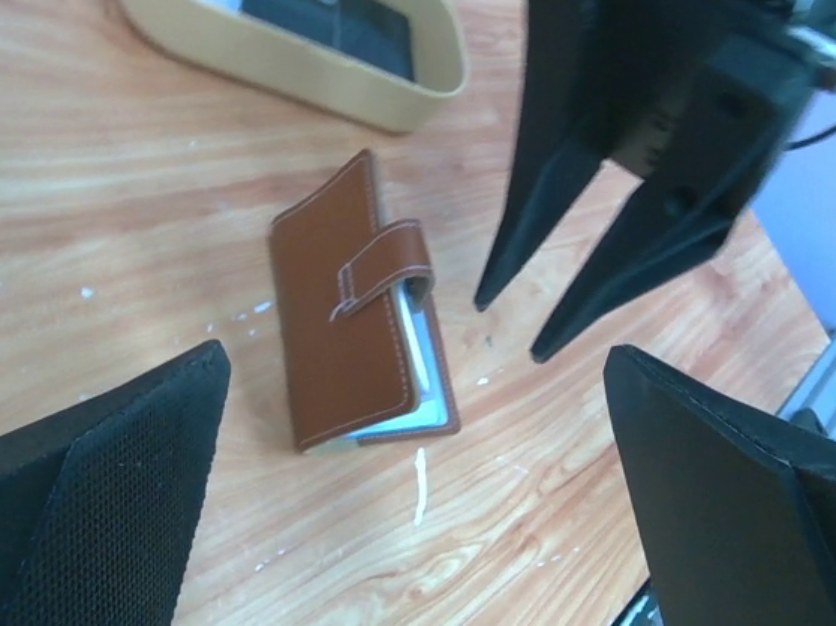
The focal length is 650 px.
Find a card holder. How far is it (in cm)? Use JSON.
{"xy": [354, 274], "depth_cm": 24.7}
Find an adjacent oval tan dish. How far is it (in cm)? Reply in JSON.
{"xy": [211, 38], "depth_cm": 29.5}
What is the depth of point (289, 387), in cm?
26.9
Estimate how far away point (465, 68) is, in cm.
37.8
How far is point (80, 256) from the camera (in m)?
0.245
